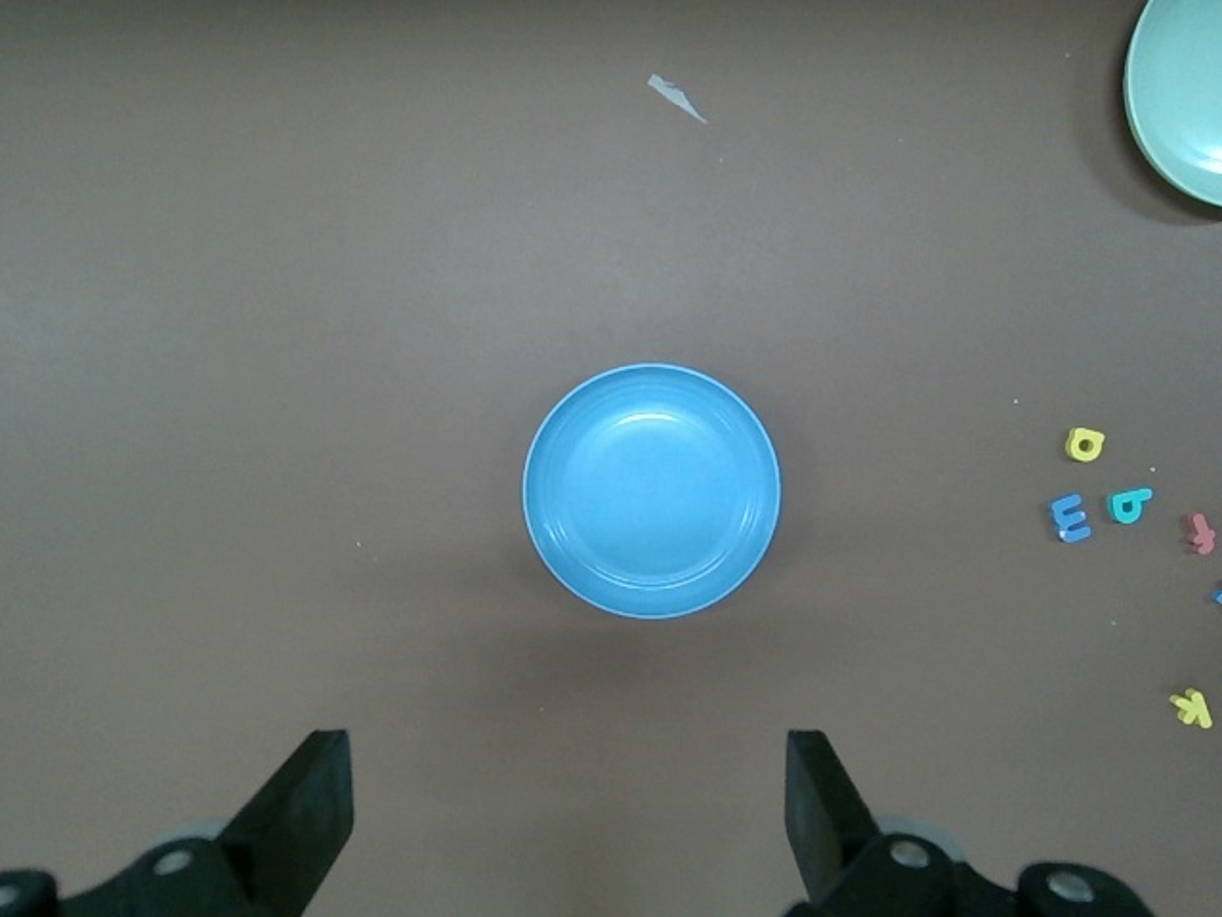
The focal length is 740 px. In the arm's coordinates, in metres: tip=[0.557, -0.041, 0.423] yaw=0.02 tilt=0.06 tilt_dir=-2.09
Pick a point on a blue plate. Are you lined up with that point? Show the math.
Blue plate: pixel (652, 482)
Going straight down, the gripper lands at: (620, 471)
Error right in the image: about 0.025 m
Error up in the image: about -0.009 m
Image right, in the arm's axes = (cos(yaw), sin(yaw)) = (cos(0.02), sin(0.02)) = (1.000, 0.020)
Image up, in the arm's axes = (-sin(yaw), cos(yaw)) = (-0.020, 1.000)
Move = error right * image right + error up * image up = 0.025 * (1.000, 0.020) + (-0.009) * (-0.020, 1.000) = (0.025, -0.008) m
Target = tip + move = (0.557, -0.041) + (0.025, -0.008) = (0.582, -0.049) m
Distance to move = sqrt(0.025^2 + (-0.008)^2) = 0.026 m
Lined up (within 0.02 m)? 0.026 >= 0.02, so no
